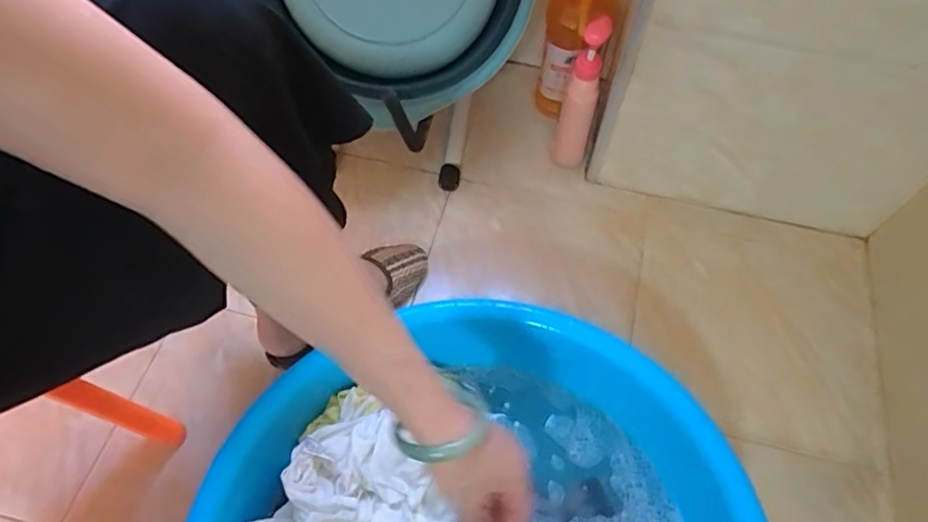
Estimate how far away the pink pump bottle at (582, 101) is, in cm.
82.8
